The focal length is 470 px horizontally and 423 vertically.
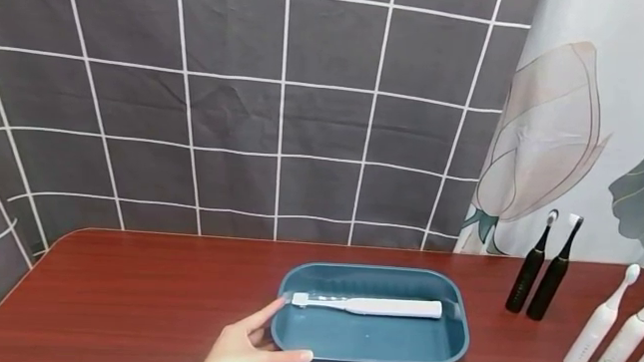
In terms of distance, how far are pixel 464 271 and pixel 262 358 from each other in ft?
1.266

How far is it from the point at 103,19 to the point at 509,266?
70.7 centimetres

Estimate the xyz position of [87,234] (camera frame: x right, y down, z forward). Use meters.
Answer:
(-0.363, 0.094, 0.780)

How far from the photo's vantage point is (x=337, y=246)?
80.1cm

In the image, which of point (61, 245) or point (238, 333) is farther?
point (61, 245)

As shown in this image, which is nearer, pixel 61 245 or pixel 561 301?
pixel 561 301

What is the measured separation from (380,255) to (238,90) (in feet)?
1.250

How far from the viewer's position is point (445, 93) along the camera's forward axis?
0.615 metres

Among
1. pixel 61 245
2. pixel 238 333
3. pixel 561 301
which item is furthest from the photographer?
pixel 61 245

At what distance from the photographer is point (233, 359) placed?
491 millimetres

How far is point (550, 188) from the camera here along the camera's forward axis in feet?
2.273

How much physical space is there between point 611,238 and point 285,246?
541 millimetres

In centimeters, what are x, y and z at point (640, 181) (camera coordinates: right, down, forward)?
(49.2, 0.1, 67.6)

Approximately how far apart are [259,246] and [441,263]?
306 millimetres

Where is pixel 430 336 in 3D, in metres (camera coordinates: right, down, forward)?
(0.149, 0.234, 0.625)

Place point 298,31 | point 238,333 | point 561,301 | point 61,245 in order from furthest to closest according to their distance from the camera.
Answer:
point 61,245, point 561,301, point 298,31, point 238,333

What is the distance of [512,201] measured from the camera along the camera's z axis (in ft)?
2.289

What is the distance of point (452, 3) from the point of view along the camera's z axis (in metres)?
0.549

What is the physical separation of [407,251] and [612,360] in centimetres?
34.4

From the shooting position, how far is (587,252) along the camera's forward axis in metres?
0.746

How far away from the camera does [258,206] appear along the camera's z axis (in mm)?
752

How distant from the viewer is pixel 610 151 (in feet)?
2.141

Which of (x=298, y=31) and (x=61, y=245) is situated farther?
(x=61, y=245)
